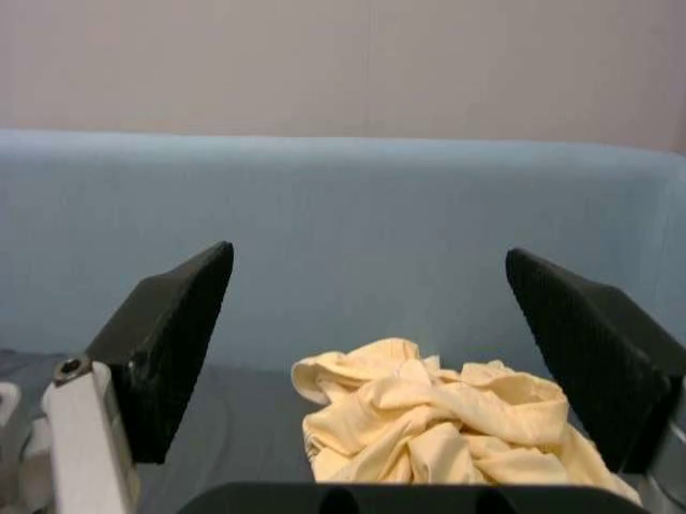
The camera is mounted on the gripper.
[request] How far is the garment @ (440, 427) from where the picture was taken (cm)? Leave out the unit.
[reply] 40.3
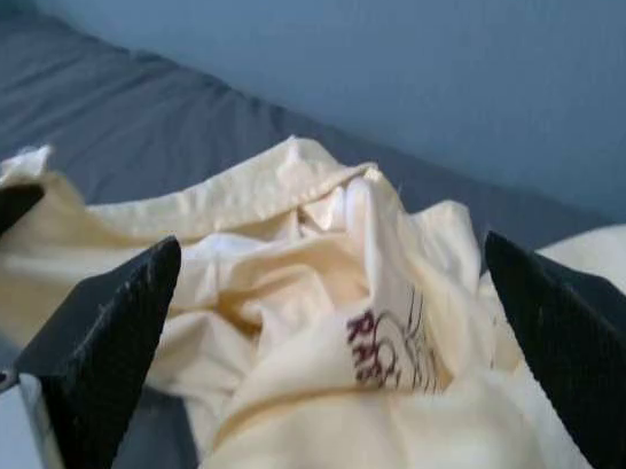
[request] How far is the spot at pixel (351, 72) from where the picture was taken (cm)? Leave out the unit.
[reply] 53.0
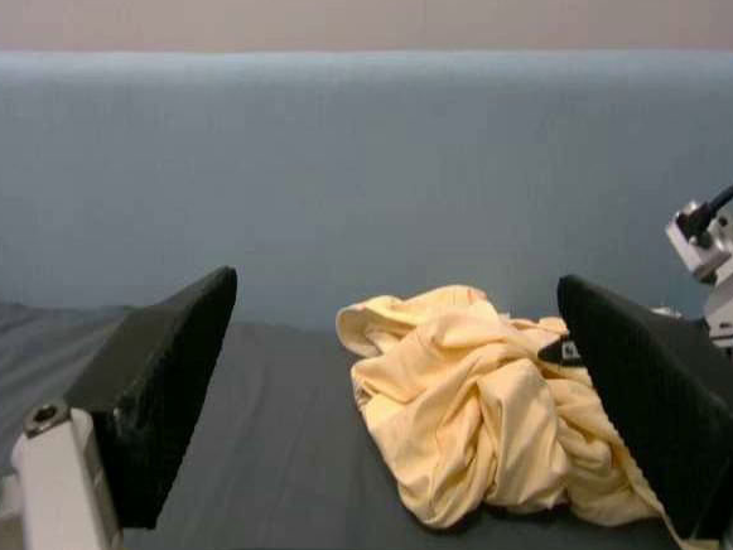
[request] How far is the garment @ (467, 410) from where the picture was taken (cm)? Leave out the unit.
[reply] 40.4
